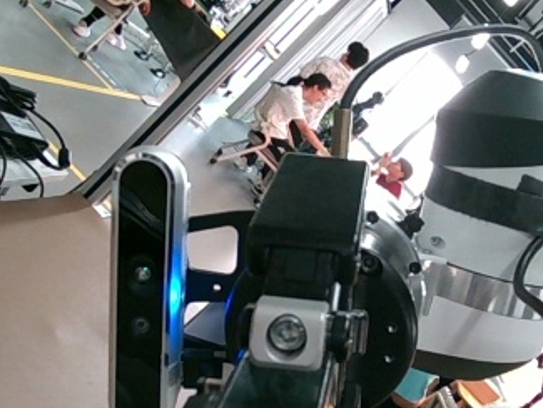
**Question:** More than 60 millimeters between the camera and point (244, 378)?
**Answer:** Yes

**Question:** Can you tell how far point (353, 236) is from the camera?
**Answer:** 171 millimeters

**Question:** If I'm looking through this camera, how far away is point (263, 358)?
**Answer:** 159 millimeters

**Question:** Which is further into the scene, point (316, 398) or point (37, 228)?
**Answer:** Point (37, 228)

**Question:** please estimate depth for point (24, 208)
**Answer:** 1136 millimeters

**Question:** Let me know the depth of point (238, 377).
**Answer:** 156 millimeters

